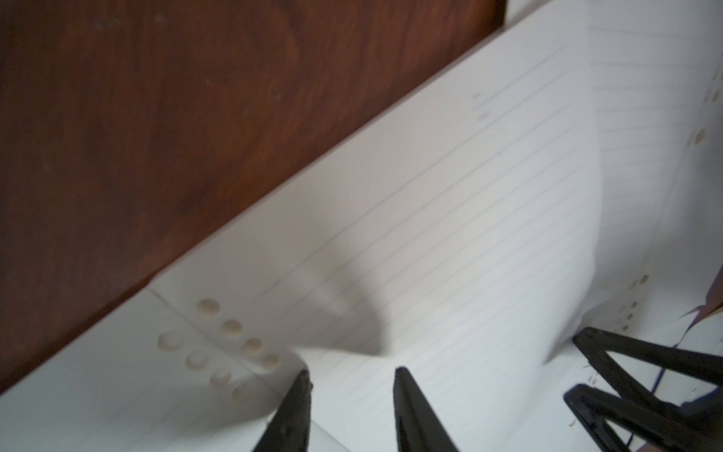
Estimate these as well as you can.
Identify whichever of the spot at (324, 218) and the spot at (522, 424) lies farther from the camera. spot at (522, 424)
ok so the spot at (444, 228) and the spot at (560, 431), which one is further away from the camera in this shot spot at (560, 431)
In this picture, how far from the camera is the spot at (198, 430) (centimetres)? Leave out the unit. 8.6
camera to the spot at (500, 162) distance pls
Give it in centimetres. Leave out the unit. 8.9
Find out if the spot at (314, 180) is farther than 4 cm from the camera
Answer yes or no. yes
